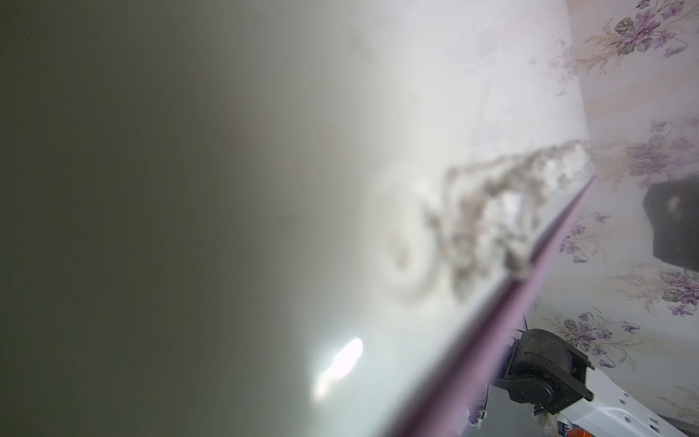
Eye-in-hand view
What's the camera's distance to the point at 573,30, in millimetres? 513
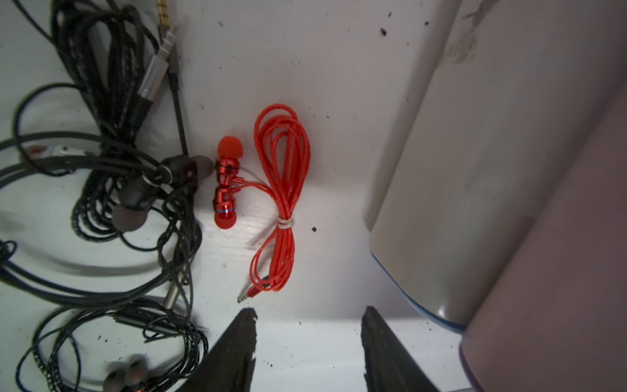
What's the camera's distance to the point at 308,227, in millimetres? 147
